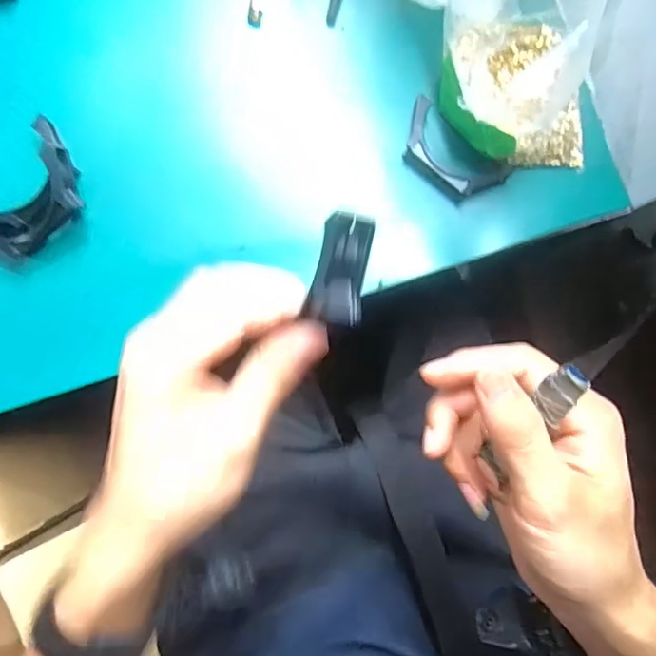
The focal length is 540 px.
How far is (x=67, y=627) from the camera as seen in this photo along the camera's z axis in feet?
0.788

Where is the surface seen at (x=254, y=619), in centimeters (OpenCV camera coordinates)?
(-6.1, 24.2, 44.7)

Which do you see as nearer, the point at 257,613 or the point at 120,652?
the point at 120,652

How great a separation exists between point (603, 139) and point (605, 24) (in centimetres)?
8.2

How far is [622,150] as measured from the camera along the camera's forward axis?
1.353 ft

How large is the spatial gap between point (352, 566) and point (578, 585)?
0.935ft

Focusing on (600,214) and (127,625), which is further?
(600,214)

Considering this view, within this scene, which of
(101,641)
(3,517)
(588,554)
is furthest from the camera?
(3,517)

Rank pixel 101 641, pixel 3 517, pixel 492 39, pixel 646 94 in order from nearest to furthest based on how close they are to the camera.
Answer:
pixel 101 641
pixel 646 94
pixel 492 39
pixel 3 517

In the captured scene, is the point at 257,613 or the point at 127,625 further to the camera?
the point at 257,613

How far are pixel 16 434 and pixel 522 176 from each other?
493 millimetres

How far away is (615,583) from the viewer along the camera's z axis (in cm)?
21.3

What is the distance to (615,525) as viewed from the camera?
0.209m

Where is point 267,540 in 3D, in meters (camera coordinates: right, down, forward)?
(-0.054, 0.191, 0.482)

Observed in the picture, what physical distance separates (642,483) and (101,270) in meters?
0.954

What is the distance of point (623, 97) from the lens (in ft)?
1.306

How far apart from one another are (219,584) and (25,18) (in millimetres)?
438

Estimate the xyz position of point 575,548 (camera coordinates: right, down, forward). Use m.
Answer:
(0.096, 0.085, 0.204)

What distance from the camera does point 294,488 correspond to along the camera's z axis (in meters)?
0.506

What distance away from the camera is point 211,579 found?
10.95 inches

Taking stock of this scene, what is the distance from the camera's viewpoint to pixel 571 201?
0.422 m

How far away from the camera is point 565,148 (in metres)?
0.413
